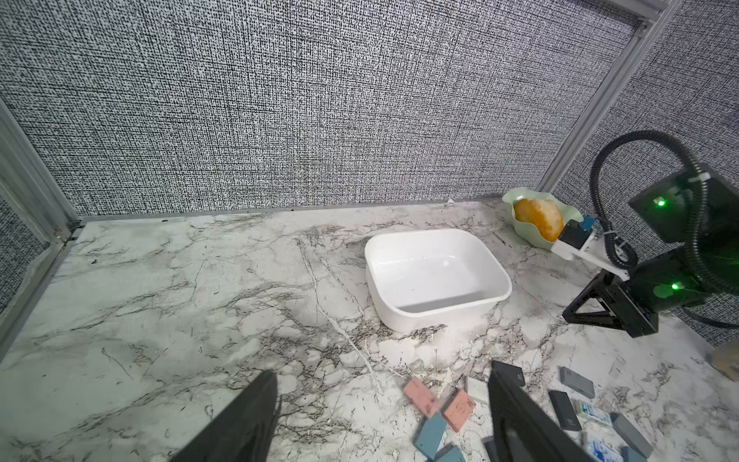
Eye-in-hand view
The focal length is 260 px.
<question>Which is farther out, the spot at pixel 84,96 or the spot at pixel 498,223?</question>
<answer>the spot at pixel 498,223</answer>
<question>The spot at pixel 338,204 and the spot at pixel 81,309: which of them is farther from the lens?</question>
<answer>the spot at pixel 338,204</answer>
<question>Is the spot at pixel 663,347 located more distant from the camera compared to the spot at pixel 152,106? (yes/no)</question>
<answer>yes</answer>
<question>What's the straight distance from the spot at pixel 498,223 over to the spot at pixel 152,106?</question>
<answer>29.1 inches</answer>
